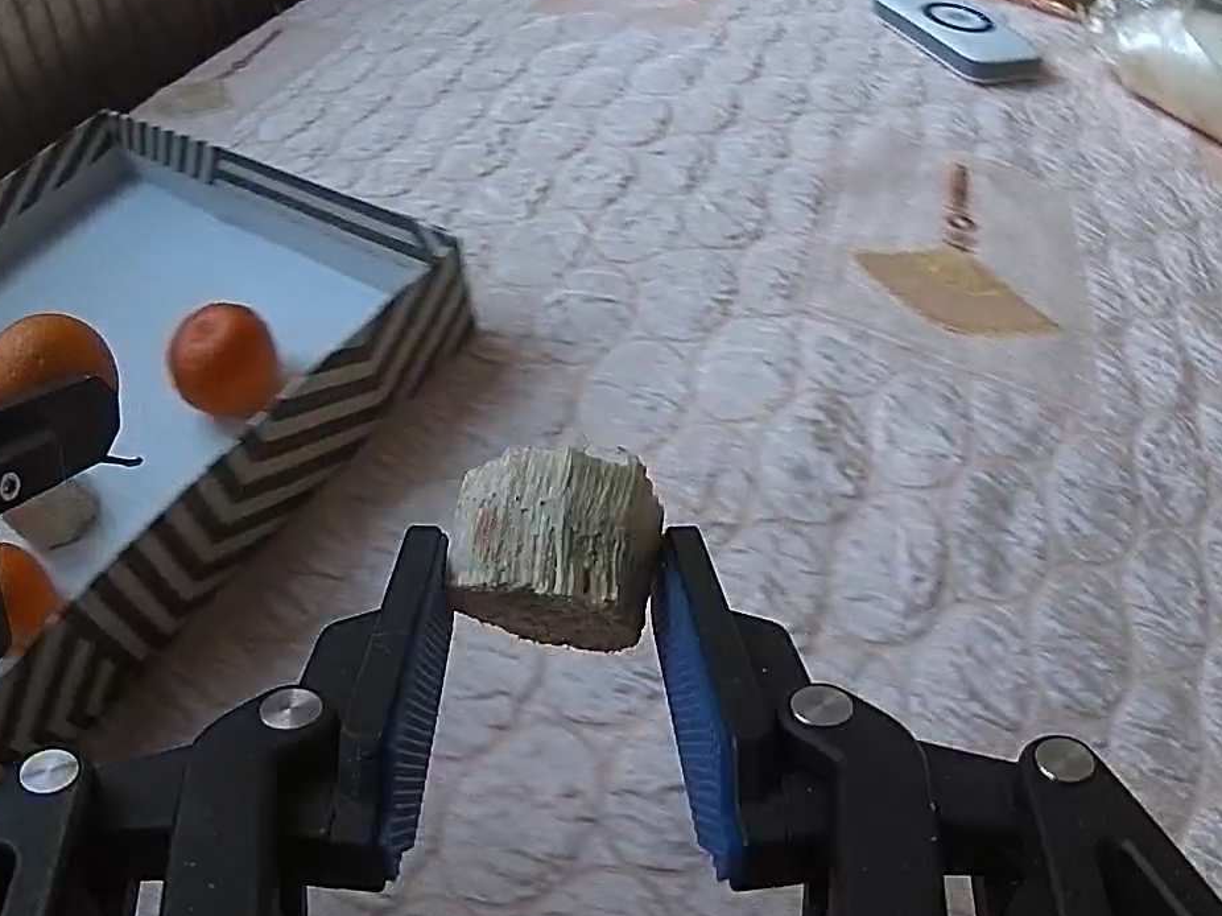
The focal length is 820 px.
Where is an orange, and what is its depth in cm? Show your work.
Position in the image: (226, 371)
Opposite edges: (224, 302), (224, 416)
Size in pixels = 416 - 302 = 114 px
Real size ≈ 3.3 cm
Distance = focal length × real size / size in pixels = 820 × 3.3 / 114 = 23.7 cm
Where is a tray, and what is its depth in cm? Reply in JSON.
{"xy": [131, 223], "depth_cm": 32.1}
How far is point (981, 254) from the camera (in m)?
0.265
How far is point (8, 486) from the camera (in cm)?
11.6
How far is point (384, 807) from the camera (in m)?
0.069
